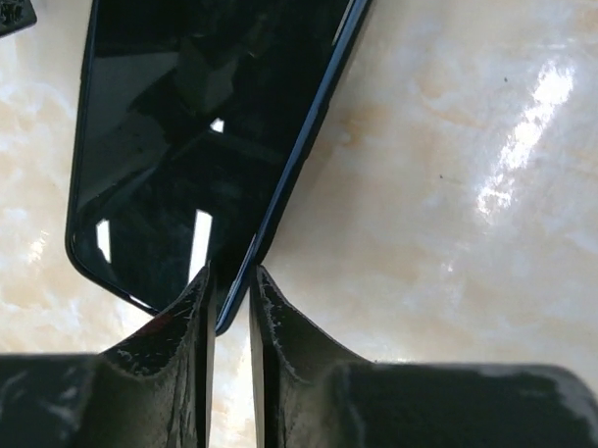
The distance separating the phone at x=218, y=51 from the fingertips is 2.9 inches.
